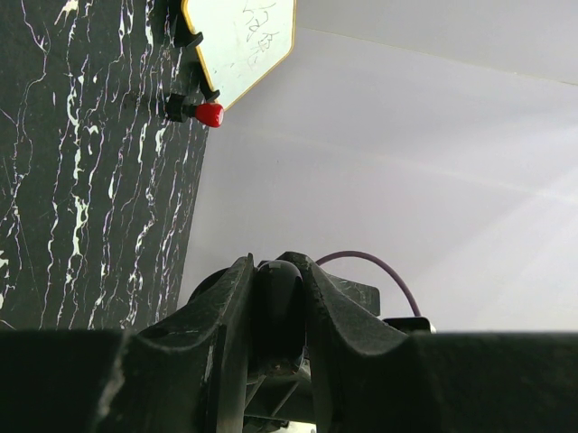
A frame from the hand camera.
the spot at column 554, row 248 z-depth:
757 mm.
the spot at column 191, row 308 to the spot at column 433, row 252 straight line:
764 mm.
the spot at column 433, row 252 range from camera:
767 mm.
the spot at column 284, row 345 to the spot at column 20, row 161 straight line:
263 mm.
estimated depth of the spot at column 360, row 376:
51 mm.
